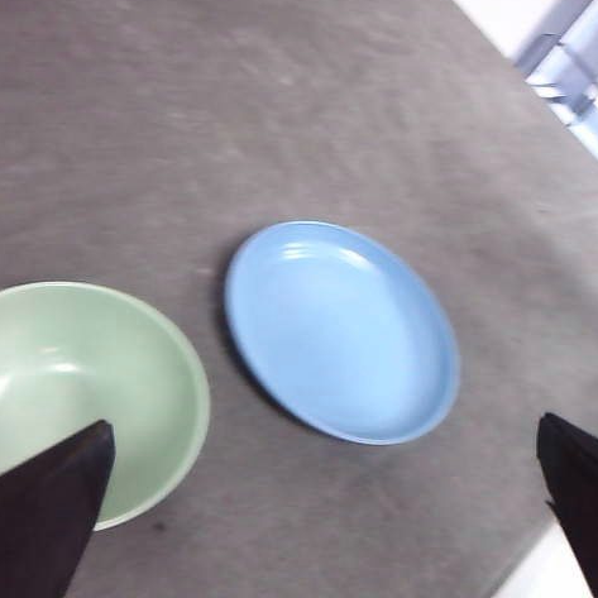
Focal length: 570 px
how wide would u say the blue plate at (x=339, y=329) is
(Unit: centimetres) 20.2 centimeters
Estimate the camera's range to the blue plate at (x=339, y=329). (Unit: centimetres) 46.9 centimeters
